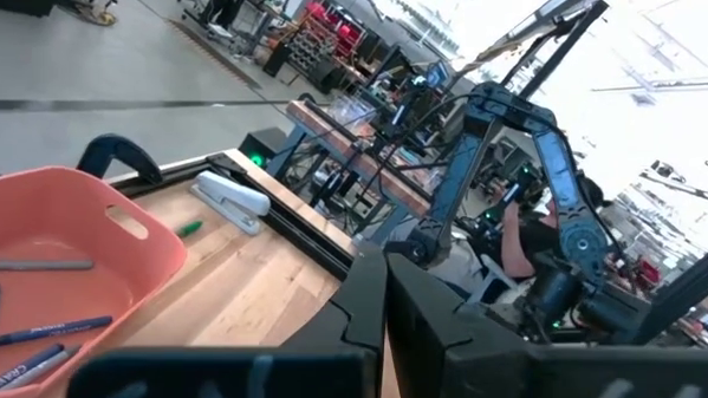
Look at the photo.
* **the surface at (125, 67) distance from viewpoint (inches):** 120.2
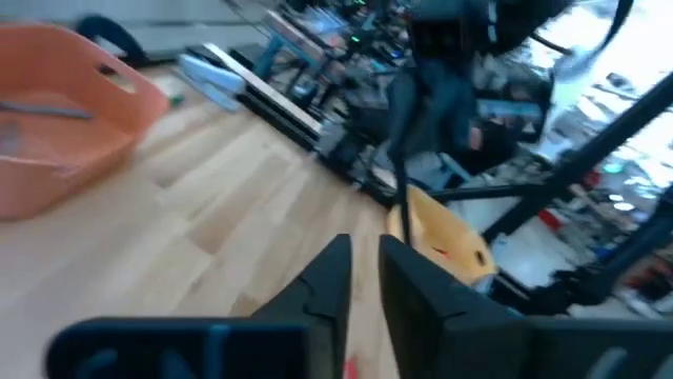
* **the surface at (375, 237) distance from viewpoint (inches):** 24.2
